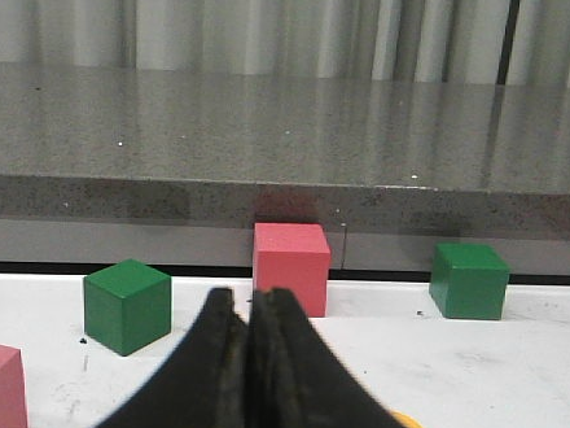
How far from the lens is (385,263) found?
609 millimetres

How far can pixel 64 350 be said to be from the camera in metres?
0.468

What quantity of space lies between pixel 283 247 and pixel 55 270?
0.738ft

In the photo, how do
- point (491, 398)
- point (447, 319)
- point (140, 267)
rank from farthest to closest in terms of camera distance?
point (447, 319) > point (140, 267) > point (491, 398)

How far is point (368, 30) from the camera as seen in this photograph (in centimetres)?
116.1

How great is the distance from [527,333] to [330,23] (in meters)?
0.737

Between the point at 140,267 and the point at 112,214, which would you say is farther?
the point at 112,214

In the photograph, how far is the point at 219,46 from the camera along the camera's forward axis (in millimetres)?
1168

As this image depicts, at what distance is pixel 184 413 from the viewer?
76 mm

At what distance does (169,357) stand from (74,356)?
15.85 inches

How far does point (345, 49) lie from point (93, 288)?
0.821 metres

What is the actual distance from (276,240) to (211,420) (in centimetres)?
45.4

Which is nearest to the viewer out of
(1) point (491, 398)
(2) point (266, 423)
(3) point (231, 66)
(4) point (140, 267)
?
(2) point (266, 423)

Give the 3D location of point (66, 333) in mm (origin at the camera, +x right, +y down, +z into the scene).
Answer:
(-168, 92, 488)

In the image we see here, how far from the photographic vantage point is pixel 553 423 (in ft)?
1.421

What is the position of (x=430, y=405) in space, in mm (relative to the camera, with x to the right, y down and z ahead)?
(98, 128, 440)

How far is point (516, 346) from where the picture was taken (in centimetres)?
51.8

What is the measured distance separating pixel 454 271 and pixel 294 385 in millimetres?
470

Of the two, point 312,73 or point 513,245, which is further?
point 312,73

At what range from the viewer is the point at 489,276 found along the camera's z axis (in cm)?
53.7

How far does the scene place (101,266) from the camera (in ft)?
1.945

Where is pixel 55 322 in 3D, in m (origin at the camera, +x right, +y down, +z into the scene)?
(-0.183, 0.086, 0.503)

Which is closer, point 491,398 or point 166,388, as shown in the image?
point 166,388
